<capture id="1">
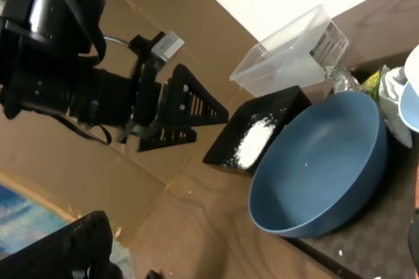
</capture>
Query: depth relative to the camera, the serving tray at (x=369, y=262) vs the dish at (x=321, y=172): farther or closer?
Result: closer
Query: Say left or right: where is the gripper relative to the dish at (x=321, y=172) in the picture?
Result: left
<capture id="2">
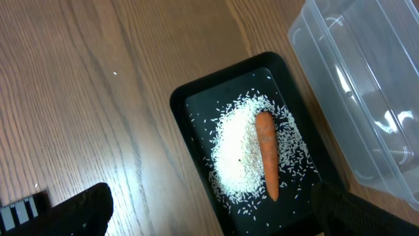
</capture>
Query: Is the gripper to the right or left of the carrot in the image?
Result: left
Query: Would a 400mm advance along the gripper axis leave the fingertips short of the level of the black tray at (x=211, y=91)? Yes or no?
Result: no
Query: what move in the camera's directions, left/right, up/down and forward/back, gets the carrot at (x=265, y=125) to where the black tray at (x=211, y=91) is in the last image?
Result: 82mm left, 56mm up and 29mm forward
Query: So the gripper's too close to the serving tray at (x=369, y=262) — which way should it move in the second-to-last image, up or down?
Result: up
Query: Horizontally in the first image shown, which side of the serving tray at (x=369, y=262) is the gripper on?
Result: left
